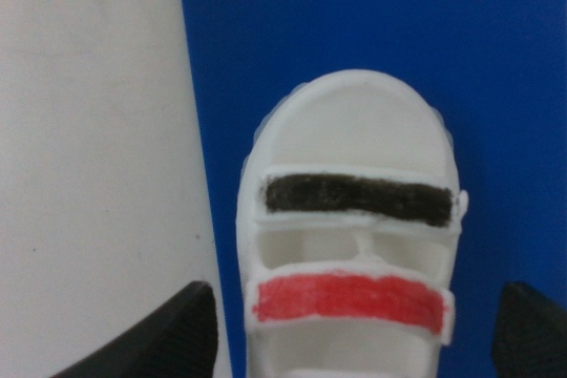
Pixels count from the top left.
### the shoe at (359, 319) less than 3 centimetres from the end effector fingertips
Yes

